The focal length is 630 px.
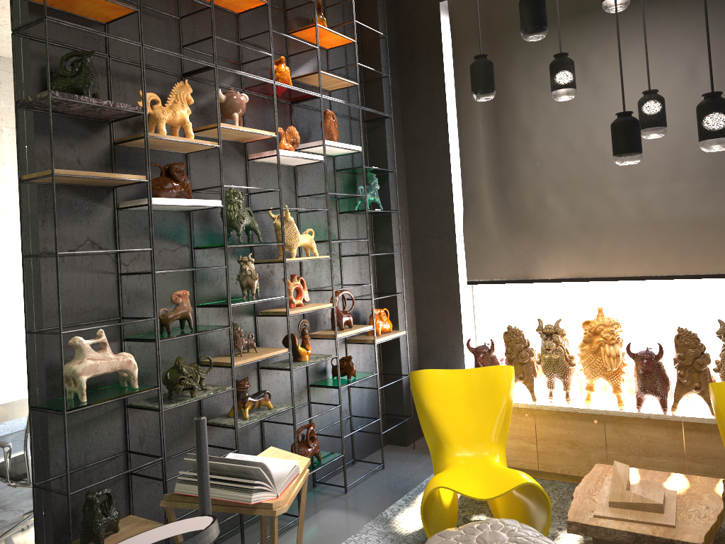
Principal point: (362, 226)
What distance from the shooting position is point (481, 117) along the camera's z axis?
512cm

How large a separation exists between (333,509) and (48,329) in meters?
2.17

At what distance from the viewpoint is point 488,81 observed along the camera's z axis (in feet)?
10.5

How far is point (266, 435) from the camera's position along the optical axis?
4038 millimetres

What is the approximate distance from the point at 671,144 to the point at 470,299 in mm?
2004

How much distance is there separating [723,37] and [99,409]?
4436 mm

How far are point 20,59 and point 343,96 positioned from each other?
8.59 feet

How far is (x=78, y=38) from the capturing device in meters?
3.12

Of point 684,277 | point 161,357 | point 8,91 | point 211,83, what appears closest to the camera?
point 8,91

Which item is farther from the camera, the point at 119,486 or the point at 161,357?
the point at 161,357

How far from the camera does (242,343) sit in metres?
3.68

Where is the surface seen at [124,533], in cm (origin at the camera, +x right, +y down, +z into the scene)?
(-112, 144, 294)

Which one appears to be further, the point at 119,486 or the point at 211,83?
the point at 211,83

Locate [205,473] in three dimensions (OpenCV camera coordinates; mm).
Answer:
(-240, 377, 958)

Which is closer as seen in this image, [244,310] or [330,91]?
[244,310]

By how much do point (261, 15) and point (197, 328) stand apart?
2.20 meters

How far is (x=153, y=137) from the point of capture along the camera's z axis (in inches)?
123

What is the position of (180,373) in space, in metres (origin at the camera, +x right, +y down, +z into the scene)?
(-0.92, 0.74, 3.16)

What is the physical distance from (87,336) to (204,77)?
66.1 inches

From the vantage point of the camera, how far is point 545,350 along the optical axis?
4.17 m

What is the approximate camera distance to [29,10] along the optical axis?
2909 mm

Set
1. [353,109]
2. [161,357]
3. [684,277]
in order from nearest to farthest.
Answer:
1. [161,357]
2. [684,277]
3. [353,109]

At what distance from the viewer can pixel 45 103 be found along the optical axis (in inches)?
111
